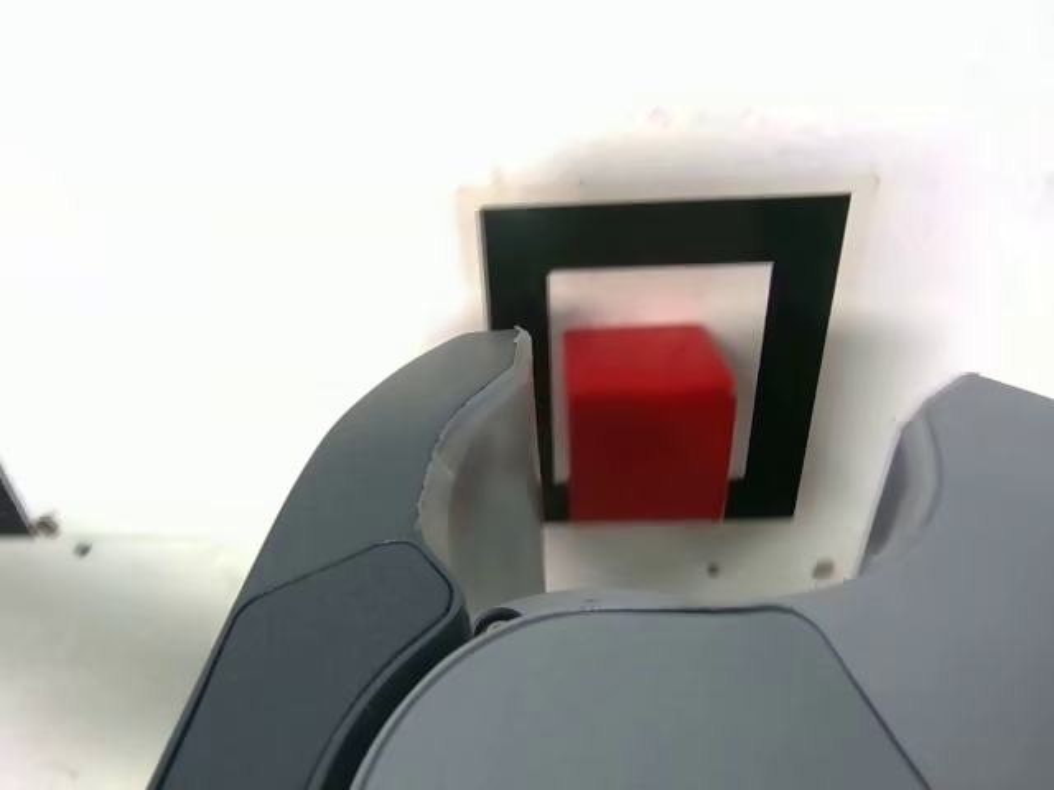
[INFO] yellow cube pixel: not in view
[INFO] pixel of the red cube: (648, 422)
